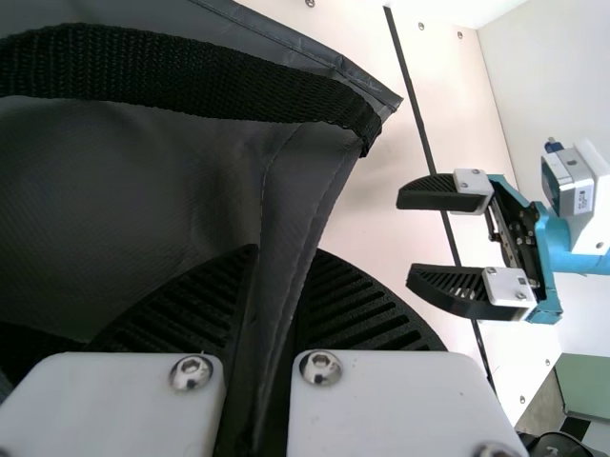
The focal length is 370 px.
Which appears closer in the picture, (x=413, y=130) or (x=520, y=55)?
(x=413, y=130)

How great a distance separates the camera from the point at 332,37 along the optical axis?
0.466m

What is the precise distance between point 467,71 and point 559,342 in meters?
0.577

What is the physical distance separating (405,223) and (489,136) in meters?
0.332

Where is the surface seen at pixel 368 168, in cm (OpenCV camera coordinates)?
(8.0, -6.8, 47.2)

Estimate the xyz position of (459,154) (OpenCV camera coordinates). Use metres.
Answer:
(0.260, -0.114, 0.621)

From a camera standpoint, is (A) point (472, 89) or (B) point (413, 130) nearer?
(B) point (413, 130)

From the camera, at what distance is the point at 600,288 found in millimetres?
677

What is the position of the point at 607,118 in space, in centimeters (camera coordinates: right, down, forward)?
(50.3, -17.3, 61.2)

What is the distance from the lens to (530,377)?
66.3 cm

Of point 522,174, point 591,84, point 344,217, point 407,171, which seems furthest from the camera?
point 522,174

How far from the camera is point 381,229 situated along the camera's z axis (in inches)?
18.52

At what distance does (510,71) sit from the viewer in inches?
27.82

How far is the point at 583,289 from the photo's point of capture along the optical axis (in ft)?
2.296

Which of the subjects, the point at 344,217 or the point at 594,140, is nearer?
the point at 344,217

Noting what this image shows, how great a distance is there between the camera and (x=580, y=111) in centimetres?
63.7

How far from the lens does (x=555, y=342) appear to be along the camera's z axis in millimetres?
749

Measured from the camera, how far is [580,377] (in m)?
2.106

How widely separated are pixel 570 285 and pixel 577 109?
33.2cm

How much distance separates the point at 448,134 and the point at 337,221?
0.994 ft

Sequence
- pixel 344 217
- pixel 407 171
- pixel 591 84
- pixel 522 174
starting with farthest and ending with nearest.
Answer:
pixel 522 174
pixel 591 84
pixel 407 171
pixel 344 217

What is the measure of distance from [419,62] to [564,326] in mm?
599

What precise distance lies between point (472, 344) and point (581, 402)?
223.4cm
